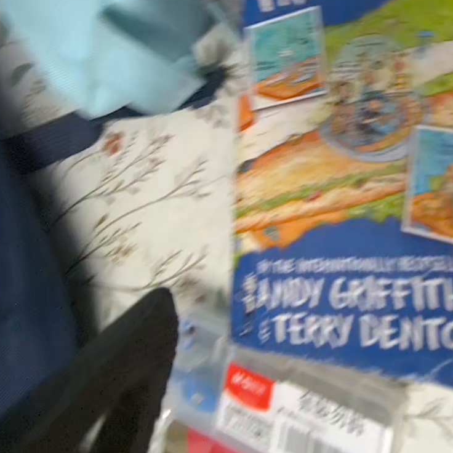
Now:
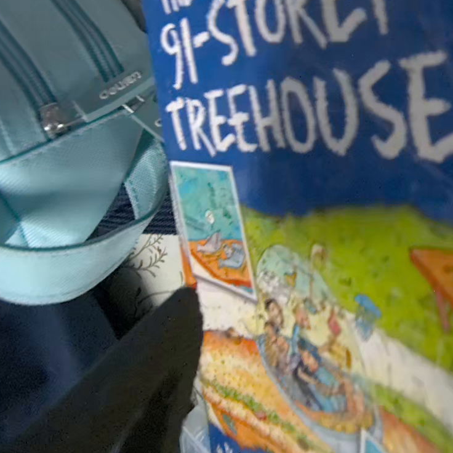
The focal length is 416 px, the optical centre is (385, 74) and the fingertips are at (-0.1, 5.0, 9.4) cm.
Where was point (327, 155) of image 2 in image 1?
out of view
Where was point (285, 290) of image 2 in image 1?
[356, 68]
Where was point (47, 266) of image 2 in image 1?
[148, 69]
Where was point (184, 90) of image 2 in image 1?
out of view
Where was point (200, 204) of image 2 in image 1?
[277, 47]
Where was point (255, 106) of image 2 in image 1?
out of view
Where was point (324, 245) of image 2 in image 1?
[395, 16]
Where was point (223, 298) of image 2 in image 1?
[286, 114]
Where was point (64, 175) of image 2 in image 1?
[168, 19]
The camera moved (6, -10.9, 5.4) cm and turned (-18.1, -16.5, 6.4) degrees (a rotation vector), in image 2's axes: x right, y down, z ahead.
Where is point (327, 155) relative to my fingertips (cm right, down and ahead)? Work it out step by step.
Match in image 1: out of view, so can't triangulate
Depth ≈ 8.6 cm
Right of the camera = (x - centre x) × depth / focal length = (327 - 385) × 8.6 / 416 = -1.2 cm
Down from the camera = (y - centre y) × depth / focal length = (155 - 74) × 8.6 / 416 = 1.7 cm
From the fingertips = (right, down, depth) - fingertips = (-1.2, 1.7, 8.6) - (-0.1, 5.0, 9.4) = (-1.1, -3.3, -0.8) cm
Would closing now pinch that exact spot? no
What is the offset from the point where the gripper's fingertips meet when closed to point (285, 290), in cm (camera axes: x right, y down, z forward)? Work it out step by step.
Match in image 1: (356, 68)
Lens distortion: small
With the camera's turn undone = (356, 68) rotated by (18.1, 16.5, -6.4) degrees = (472, -75)
Disparity in y = -75 - 290 = -365 px
Pixels from centre = -75 - 74 = -149 px
Depth = (focal length × move down - pixels from centre × move ahead) / disparity = (416 × (-10.9) - (-149) × 5.4) / (-365) = (-4534.4 - (-804.6)) / (-365) = -3729.8 / (-365) = 10.2 cm
Right of the camera ≈ -2.4 cm
Down from the camera ≈ 5.0 cm
From the fingertips = (right, down, depth) - fingertips = (-2.4, 5.0, 10.2) - (-0.1, 5.0, 9.4) = (-2.3, 0.0, 0.8) cm
Would closing now pinch that exact spot? maybe
